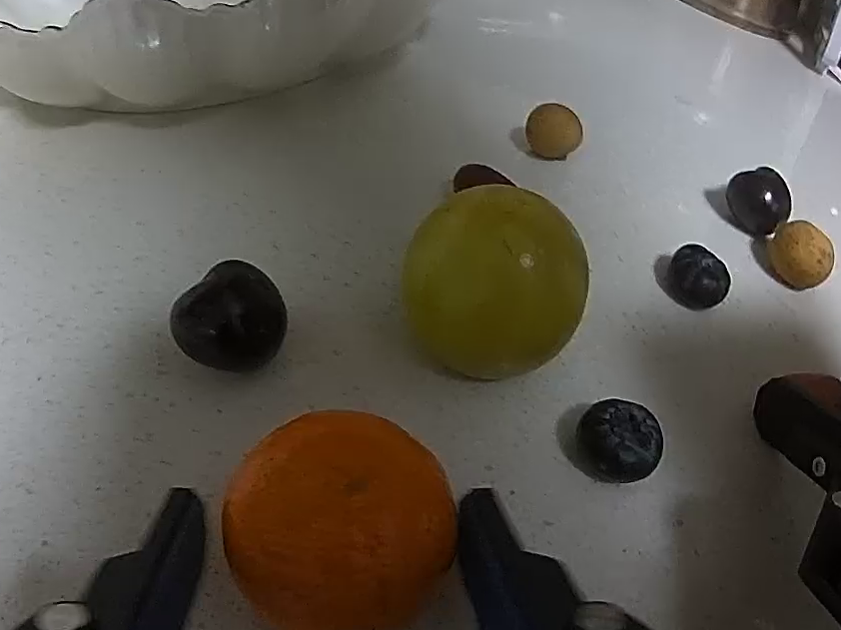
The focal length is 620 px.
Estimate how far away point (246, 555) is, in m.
0.10
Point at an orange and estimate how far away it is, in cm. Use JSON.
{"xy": [338, 526], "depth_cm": 9.8}
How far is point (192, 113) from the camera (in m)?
0.24
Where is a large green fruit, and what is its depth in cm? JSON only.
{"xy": [494, 285], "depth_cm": 13.4}
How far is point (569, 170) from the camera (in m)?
0.22
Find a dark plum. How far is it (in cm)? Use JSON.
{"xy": [230, 315], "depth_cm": 14.7}
